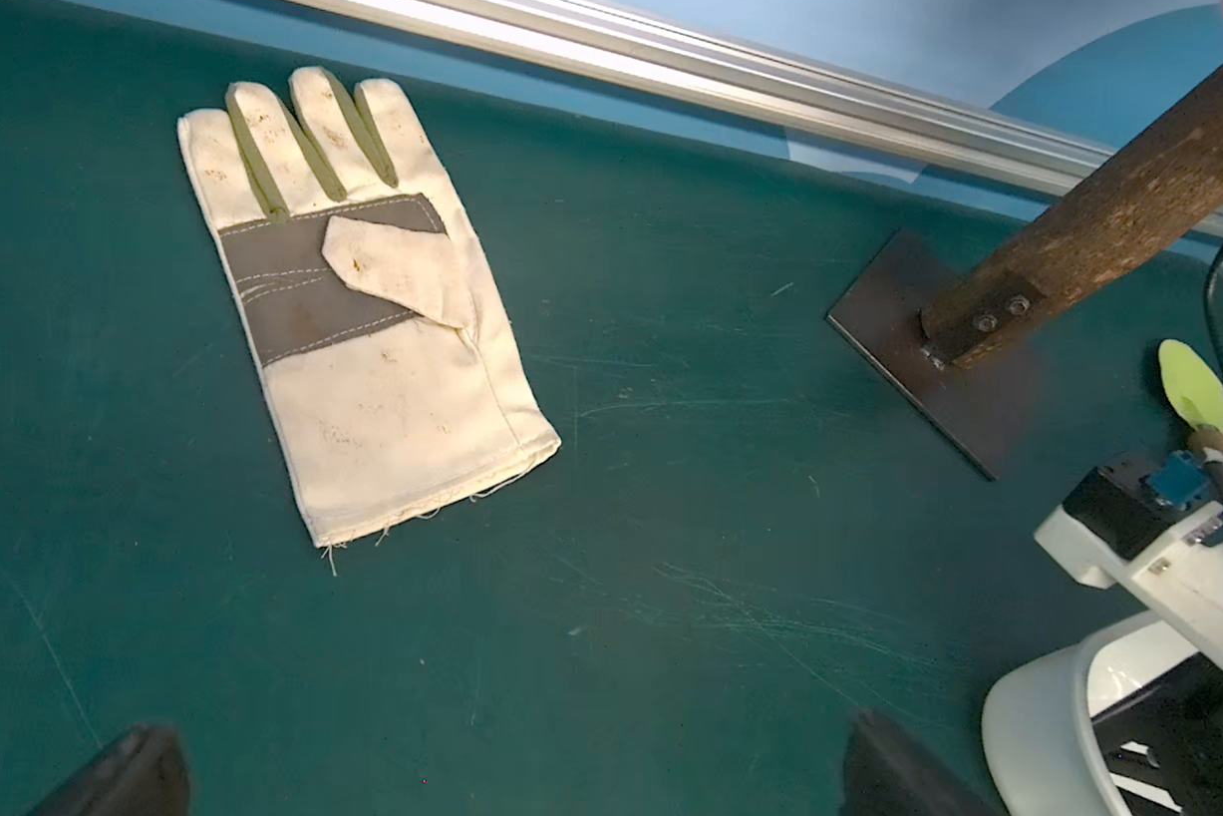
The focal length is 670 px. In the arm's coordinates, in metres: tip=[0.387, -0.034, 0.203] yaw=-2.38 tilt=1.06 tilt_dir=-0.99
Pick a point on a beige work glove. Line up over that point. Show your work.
Beige work glove: pixel (365, 311)
Going straight down, the gripper lands at: (360, 768)
Gap right in the picture ≈ -0.018 m
Gap up in the picture ≈ 0.182 m
Picture right, in the arm's axes = (cos(yaw), sin(yaw)) = (cos(-2.38), sin(-2.38)) = (-0.724, -0.690)
Picture up, in the arm's axes = (-sin(yaw), cos(yaw)) = (0.690, -0.724)
Move = gap right * picture right + gap up * picture up = -0.018 * (-0.724, -0.690) + 0.182 * (0.690, -0.724) = (0.139, -0.119) m
Target = tip + move = (0.387, -0.034) + (0.139, -0.119) = (0.526, -0.153) m
Distance to move = sqrt(0.139^2 + (-0.119)^2) = 0.183 m
Already lined up (within 0.02 m)? 0.183 >= 0.02, so no
